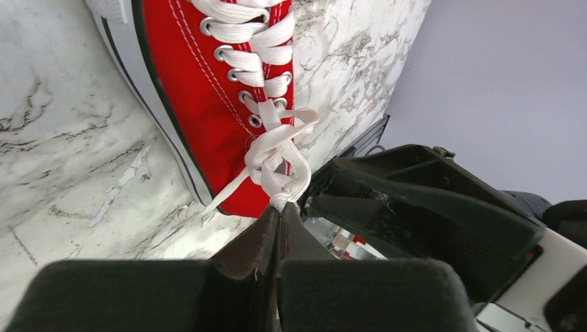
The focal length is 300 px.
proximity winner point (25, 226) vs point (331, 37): point (25, 226)
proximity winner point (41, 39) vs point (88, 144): point (41, 39)
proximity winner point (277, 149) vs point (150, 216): point (277, 149)
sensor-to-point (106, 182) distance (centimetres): 16.5
